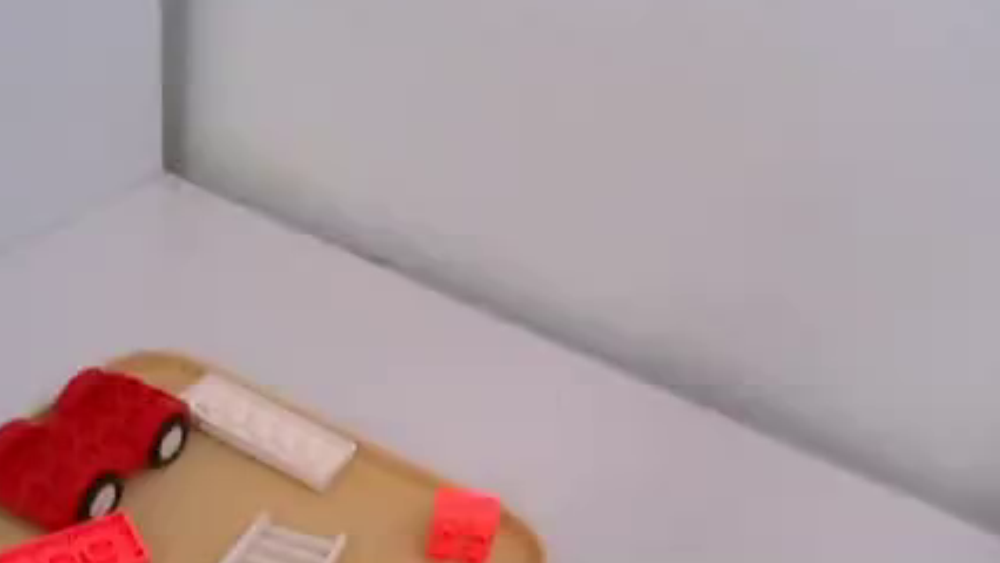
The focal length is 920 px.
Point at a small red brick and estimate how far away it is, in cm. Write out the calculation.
Location: (463, 528)
Endpoints: (430, 521), (497, 532)
Size in pixels = √((497 − 430)² + (532 − 521)²) = 68 px
Real size ≈ 3.3 cm
Distance from the camera = focal length × real size ÷ size in pixels = 920 × 3.3 ÷ 68 = 44.6 cm
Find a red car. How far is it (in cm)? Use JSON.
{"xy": [83, 446], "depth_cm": 42.9}
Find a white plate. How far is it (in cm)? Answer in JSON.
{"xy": [268, 428], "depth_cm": 49.0}
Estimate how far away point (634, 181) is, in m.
0.594
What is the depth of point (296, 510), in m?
0.462
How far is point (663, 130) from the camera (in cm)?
57.2
